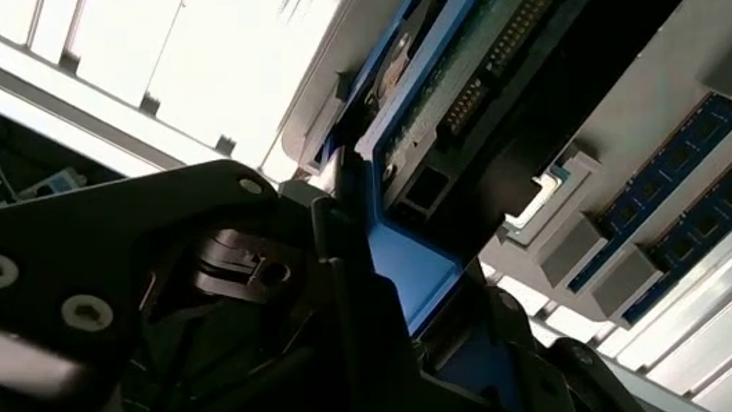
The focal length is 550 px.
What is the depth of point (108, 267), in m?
0.076
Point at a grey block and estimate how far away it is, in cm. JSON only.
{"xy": [631, 275], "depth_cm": 27.6}
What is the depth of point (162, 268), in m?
0.093
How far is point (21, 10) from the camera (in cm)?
23.9
